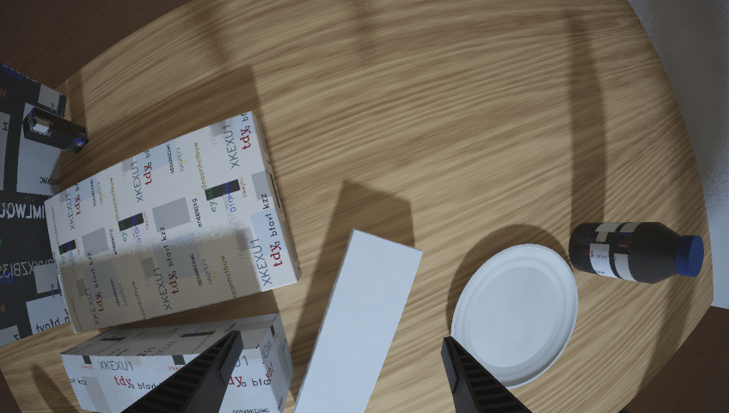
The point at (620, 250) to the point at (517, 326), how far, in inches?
4.5
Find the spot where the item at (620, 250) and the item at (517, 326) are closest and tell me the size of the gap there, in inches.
0.4
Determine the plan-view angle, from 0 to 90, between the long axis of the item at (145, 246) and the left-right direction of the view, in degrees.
16
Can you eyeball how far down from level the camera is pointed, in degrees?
84
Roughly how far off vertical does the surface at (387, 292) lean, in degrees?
90
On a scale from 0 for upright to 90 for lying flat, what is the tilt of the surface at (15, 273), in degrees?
0
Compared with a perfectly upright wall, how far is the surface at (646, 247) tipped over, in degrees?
23
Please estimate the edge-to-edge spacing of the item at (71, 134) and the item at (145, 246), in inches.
1.7
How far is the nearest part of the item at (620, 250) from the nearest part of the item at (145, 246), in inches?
9.9
